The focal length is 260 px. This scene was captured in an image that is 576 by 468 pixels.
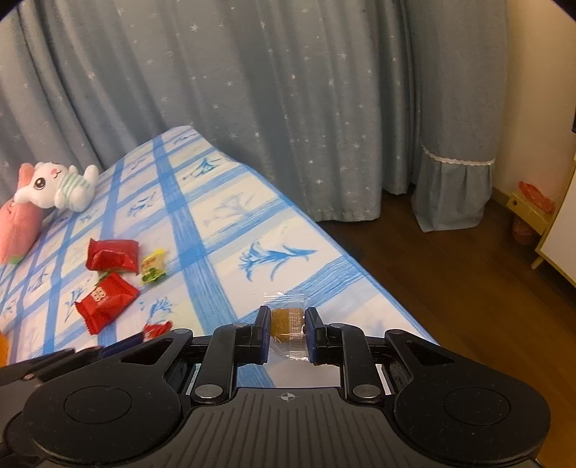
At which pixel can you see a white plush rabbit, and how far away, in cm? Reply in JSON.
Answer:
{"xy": [59, 185], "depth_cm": 38.0}

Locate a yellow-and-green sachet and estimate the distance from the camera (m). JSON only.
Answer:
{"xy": [154, 268], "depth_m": 0.242}

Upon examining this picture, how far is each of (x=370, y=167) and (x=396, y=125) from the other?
0.247 meters

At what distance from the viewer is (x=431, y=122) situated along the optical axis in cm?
86.5

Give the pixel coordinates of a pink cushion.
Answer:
[18, 227]

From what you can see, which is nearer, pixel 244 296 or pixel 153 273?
pixel 244 296

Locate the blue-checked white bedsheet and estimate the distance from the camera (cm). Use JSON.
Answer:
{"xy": [230, 212], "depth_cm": 28.5}

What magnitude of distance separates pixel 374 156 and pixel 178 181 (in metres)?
0.884

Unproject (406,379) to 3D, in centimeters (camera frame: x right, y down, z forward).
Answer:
(3.3, 3.7, 6.4)

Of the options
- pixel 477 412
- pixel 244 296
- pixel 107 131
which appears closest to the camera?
pixel 477 412

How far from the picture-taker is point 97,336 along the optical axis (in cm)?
21.0

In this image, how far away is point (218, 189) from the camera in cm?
32.5

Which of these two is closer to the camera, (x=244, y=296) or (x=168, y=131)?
(x=244, y=296)

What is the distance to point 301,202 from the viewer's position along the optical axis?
3.839ft

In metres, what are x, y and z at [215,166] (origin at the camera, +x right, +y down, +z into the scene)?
(-0.103, -0.120, 0.368)

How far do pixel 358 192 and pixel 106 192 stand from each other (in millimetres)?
989

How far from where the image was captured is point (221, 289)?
21.5cm

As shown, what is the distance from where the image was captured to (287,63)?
0.758 metres

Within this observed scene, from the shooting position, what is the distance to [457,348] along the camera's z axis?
775mm

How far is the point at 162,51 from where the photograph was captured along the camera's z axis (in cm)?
53.6

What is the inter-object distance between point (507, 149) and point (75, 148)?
1640mm
